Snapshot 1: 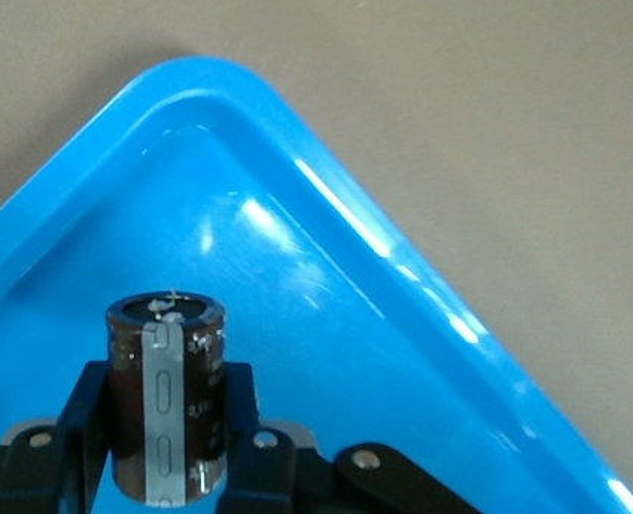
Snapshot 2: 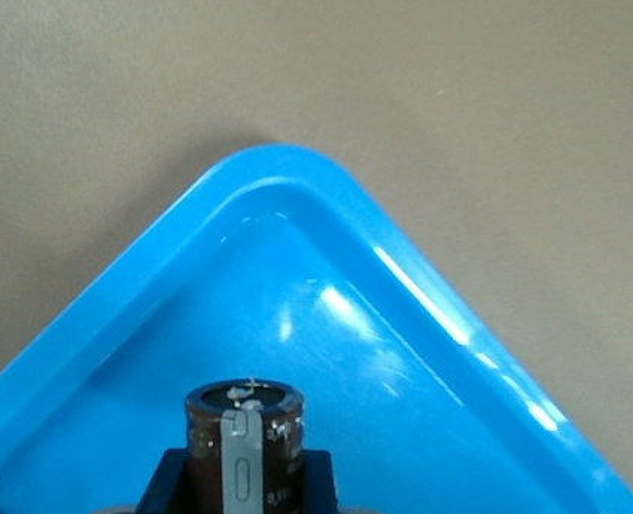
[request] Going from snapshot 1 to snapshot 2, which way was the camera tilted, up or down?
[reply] up
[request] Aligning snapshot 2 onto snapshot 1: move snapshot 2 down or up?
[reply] up
